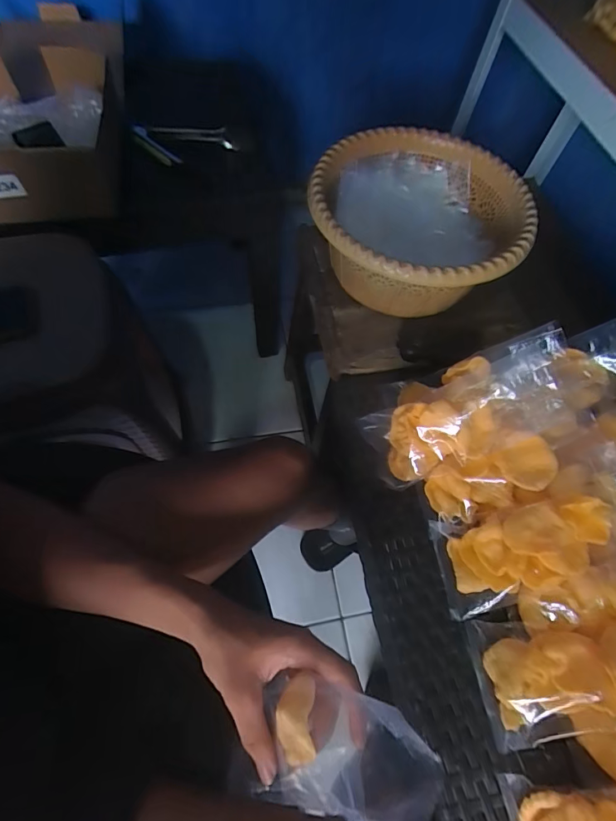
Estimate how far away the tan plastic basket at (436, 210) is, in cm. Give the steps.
Edge pixels: (308, 210), (537, 210)
Physical size ≈ 30.3 cm
Apparent size = 537 − 308 = 229 px
Focal length ≈ 420 px
Distance from the camera = focal length × physical size ÷ apparent size = 420 × 30.3 ÷ 229 = 55.6 cm
